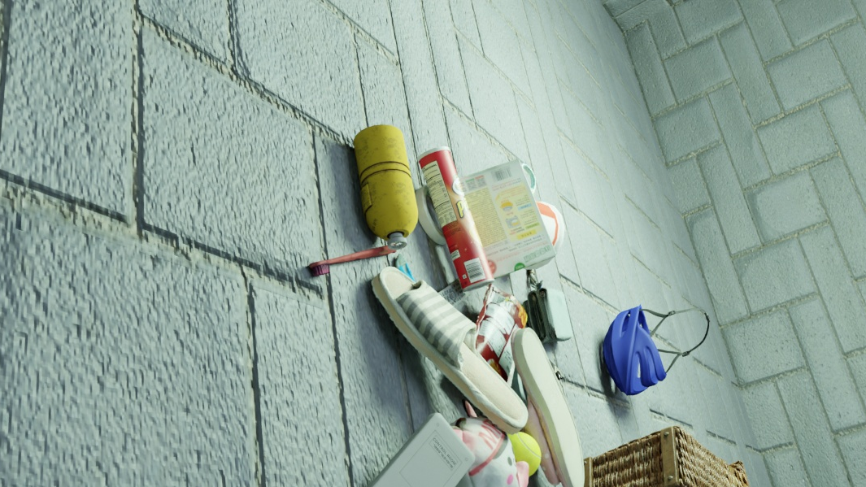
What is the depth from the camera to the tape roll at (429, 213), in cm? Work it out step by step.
Opposite edges: (416, 188), (437, 244)
Actual size across the line of sight ~ 9.2 cm
Size in the image = sqrt((437 - 416)**2 + (244 - 188)**2) = 60 px
Focal length ~ 750 px
Distance = focal length * actual size / size in the image = 750 * 9.2 / 60 = 115.0 cm
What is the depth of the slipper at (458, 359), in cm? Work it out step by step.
Opposite edges: (375, 275), (526, 422)
Actual size across the line of sight ~ 27.0 cm
Size in the image = sqrt((526 - 375)**2 + (422 - 275)**2) = 211 px
Distance = focal length * actual size / size in the image = 750 * 27.0 / 211 = 96.0 cm
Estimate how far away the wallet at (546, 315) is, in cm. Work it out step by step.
Opposite edges: (541, 287), (554, 342)
Actual size across the line of sight ~ 10.3 cm
Size in the image = sqrt((554 - 541)**2 + (342 - 287)**2) = 57 px
Distance = focal length * actual size / size in the image = 750 * 10.3 / 57 = 135.5 cm
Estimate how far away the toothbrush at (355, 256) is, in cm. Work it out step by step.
Opposite edges: (309, 270), (395, 250)
Actual size across the line of sight ~ 11.0 cm
Size in the image = sqrt((395 - 309)**2 + (270 - 250)**2) = 88 px
Distance = focal length * actual size / size in the image = 750 * 11.0 / 88 = 93.8 cm
